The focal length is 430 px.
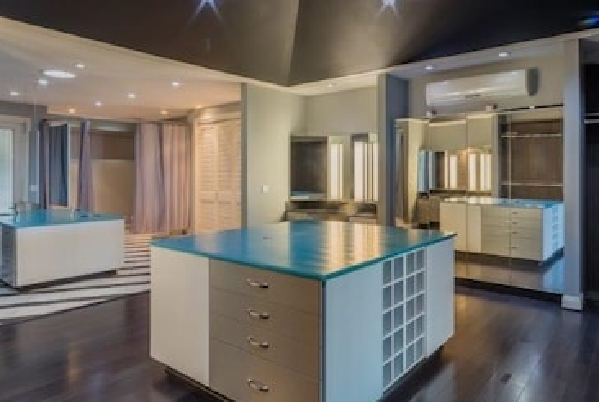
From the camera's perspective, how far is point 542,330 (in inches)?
135

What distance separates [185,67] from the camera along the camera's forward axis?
4804 mm

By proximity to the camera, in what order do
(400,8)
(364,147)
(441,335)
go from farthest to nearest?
(364,147) > (400,8) > (441,335)

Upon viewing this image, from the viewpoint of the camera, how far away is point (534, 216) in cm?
434

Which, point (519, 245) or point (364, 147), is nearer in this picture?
point (519, 245)

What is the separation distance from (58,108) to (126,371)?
22.7 ft

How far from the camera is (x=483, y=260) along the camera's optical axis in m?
4.85

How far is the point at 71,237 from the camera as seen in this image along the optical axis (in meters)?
5.01

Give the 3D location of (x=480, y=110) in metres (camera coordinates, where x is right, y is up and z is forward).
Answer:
(2.06, 1.04, 4.67)

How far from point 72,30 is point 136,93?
9.41 feet

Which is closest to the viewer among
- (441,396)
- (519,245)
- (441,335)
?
(441,396)

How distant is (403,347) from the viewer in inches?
103

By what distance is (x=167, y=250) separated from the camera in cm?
272

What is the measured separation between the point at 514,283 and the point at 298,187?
334cm

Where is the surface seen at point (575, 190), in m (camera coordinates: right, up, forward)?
(2.53, 0.11, 3.79)

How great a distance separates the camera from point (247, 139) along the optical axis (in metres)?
5.82

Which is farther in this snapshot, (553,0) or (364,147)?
(364,147)

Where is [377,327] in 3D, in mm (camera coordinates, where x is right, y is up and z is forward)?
(422, -666, 2317)

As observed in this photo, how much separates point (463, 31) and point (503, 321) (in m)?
2.63

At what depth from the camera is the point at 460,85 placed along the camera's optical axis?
15.6 ft

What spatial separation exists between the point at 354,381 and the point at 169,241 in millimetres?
1430

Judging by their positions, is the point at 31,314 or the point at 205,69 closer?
the point at 31,314

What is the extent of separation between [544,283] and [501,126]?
1.70 metres
